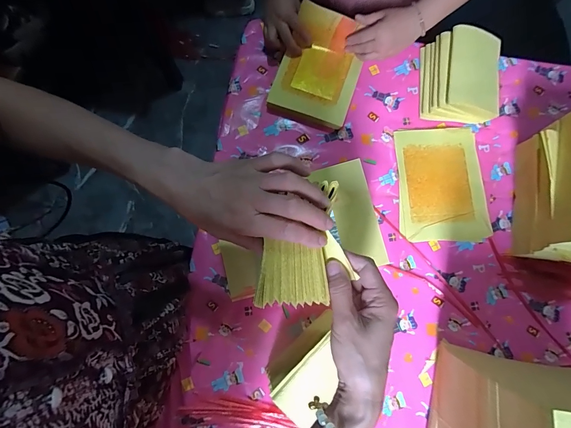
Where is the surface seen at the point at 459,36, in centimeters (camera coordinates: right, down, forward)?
(33.2, -33.9, 61.3)

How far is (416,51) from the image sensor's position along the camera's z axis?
69.7 centimetres

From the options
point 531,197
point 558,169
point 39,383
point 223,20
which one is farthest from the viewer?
point 223,20

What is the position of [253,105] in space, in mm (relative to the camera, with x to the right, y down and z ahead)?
(-67, -228, 673)

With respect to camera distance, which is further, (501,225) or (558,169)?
(501,225)

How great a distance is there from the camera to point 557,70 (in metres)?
0.68

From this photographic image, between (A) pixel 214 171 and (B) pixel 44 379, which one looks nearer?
(B) pixel 44 379

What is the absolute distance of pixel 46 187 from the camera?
1391 millimetres

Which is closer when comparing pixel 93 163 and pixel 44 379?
pixel 44 379

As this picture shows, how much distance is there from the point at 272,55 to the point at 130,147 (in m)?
0.49

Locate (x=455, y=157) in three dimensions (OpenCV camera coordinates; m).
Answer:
(0.347, -0.115, 0.657)

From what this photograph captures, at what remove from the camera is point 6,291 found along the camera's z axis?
21.0 cm

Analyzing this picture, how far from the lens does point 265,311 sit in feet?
2.01

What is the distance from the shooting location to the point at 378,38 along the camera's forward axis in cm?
59.3

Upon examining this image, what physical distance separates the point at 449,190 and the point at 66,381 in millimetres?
663

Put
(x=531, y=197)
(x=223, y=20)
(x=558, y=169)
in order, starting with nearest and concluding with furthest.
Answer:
(x=558, y=169) < (x=531, y=197) < (x=223, y=20)

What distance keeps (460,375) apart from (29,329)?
1.854 ft

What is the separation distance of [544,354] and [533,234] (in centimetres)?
22.7

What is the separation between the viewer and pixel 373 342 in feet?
0.90

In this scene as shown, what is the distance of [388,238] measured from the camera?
24.89 inches

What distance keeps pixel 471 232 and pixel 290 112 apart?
1.424 ft

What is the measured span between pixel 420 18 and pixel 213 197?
545 mm

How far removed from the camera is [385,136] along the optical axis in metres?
0.67
